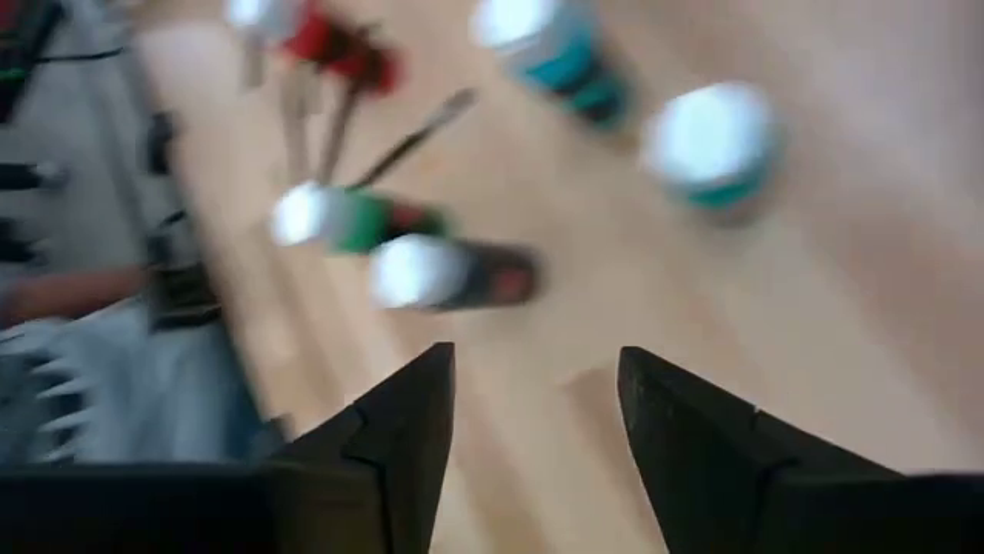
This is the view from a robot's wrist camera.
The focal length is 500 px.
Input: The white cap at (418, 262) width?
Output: 3.7 centimetres
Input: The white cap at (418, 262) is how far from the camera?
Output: 18.6 centimetres
